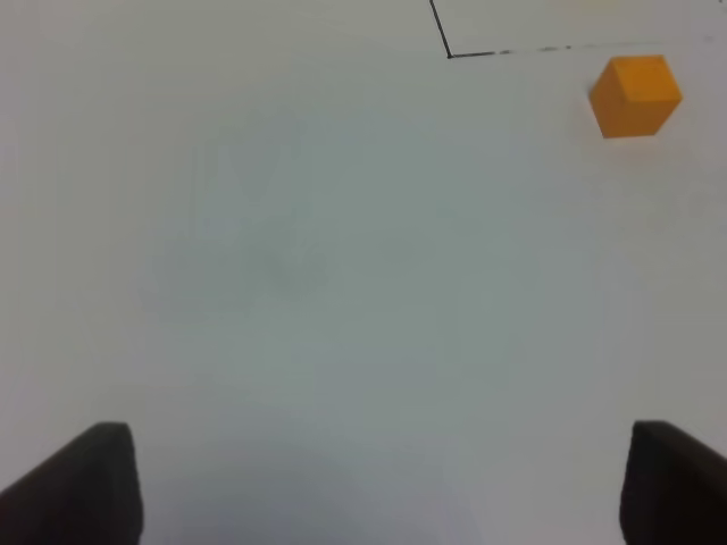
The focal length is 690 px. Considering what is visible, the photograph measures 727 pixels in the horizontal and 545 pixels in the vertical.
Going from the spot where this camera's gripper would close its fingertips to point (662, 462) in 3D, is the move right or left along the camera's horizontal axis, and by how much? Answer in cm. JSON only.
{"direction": "right", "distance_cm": 4.2}

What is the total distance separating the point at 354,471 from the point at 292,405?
4.7 centimetres

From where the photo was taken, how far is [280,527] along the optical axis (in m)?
0.335

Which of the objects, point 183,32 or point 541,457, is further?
point 183,32

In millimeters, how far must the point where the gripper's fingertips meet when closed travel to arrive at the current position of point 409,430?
247

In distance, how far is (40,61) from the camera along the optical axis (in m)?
0.462

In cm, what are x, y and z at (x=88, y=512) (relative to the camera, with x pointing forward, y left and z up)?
(10.7, 4.3, -3.6)

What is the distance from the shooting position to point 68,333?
372mm

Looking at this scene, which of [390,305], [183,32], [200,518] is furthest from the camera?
[183,32]

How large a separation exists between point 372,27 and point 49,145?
0.779 ft

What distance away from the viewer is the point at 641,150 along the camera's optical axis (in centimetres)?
47.8

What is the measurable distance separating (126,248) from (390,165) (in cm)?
17.1

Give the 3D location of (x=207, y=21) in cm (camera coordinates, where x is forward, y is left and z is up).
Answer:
(49.5, 11.6, 18.2)

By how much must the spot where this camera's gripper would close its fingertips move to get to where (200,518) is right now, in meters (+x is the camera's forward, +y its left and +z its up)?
(0.209, 0.085, -0.086)

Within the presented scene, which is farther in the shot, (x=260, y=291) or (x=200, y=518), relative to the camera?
(x=260, y=291)

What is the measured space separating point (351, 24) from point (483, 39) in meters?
0.098

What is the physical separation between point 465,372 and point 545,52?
0.875 feet

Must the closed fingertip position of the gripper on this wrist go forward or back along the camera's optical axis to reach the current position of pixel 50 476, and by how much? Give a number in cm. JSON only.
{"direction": "back", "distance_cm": 2.2}

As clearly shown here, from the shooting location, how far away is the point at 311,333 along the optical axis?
0.386 meters

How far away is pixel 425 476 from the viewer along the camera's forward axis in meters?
0.354

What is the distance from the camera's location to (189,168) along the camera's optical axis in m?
0.433

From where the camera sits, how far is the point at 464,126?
18.58 inches

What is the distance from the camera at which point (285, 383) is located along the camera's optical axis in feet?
1.216

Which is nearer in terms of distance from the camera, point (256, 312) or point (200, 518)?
point (200, 518)

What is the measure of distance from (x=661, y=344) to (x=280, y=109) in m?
0.282

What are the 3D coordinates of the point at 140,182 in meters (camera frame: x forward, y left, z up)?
(0.425, 0.141, 0.058)

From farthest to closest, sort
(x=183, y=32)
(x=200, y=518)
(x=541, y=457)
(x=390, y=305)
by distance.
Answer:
1. (x=183, y=32)
2. (x=390, y=305)
3. (x=541, y=457)
4. (x=200, y=518)
